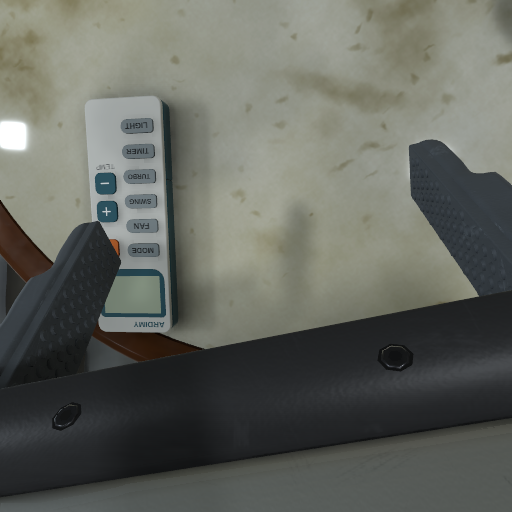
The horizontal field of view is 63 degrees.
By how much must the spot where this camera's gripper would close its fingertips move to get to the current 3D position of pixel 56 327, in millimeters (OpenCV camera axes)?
(-54, 37, -37)

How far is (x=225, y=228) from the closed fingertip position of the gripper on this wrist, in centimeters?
15.5

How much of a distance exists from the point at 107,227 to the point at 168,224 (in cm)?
4.3

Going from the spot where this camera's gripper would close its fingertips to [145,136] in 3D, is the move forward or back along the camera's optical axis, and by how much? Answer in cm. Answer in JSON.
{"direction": "forward", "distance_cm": 13.5}

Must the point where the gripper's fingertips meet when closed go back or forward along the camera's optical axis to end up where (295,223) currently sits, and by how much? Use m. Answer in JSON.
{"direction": "forward", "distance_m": 0.147}

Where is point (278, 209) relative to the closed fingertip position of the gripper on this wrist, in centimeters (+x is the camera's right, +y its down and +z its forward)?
(1.7, -1.6, 14.7)

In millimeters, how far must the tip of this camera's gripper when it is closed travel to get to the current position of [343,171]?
157

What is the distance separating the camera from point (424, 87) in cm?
27.8

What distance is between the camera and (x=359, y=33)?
27.9 cm

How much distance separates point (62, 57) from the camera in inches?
12.09

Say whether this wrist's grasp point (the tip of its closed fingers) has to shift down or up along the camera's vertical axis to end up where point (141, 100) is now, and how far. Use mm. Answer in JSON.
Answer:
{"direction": "up", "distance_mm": 88}

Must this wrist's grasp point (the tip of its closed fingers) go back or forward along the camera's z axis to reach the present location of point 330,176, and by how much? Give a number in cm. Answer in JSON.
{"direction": "forward", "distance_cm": 14.0}

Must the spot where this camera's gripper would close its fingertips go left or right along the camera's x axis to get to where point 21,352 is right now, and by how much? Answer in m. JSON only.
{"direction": "left", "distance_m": 0.056}

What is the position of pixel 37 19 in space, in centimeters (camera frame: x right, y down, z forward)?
(-16.0, -17.3, 30.6)

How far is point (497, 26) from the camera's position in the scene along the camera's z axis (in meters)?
0.268

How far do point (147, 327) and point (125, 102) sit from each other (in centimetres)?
15.7

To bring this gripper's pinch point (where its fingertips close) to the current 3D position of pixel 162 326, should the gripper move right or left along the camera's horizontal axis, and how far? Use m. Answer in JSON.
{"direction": "left", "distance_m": 0.066}

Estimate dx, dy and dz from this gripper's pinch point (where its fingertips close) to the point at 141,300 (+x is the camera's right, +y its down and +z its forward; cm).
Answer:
(-8.1, 4.9, 14.8)

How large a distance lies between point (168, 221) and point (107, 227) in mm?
43

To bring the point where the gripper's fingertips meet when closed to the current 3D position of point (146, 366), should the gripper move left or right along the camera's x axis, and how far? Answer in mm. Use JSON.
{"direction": "left", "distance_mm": 17}
